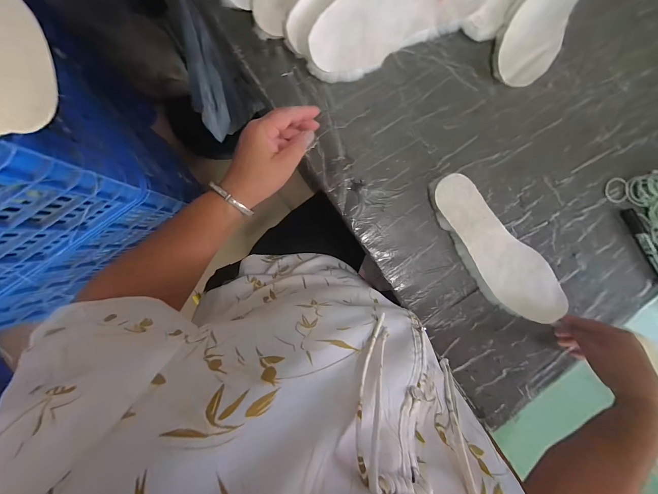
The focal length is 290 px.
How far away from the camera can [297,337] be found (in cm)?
22.1

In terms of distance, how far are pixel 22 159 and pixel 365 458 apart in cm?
47.5

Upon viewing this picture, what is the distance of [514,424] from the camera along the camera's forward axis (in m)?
0.525

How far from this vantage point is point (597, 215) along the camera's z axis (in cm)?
48.8

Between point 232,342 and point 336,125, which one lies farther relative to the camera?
point 336,125

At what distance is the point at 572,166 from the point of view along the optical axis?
488 millimetres

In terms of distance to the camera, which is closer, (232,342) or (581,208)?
(232,342)

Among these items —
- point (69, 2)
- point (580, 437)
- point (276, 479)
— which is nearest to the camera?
point (276, 479)

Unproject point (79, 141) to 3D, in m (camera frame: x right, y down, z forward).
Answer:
(-0.424, -0.179, 0.491)

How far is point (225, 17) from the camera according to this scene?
0.417m

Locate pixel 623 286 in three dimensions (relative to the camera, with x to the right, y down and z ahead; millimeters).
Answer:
(495, 67, 489)

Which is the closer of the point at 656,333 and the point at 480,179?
the point at 480,179

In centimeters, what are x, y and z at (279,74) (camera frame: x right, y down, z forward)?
(-7.5, -26.0, 43.7)

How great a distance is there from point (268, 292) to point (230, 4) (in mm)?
411

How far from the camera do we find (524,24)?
46.6cm

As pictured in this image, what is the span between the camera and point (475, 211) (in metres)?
0.453

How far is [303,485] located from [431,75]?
0.534m

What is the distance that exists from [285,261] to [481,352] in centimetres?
34.6

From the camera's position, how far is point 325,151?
0.441 metres

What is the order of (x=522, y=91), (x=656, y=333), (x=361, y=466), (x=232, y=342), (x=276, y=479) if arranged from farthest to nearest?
1. (x=656, y=333)
2. (x=522, y=91)
3. (x=232, y=342)
4. (x=361, y=466)
5. (x=276, y=479)

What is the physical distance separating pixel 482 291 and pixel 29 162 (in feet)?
2.097

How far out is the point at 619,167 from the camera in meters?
0.490

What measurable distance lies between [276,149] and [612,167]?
1.850 feet
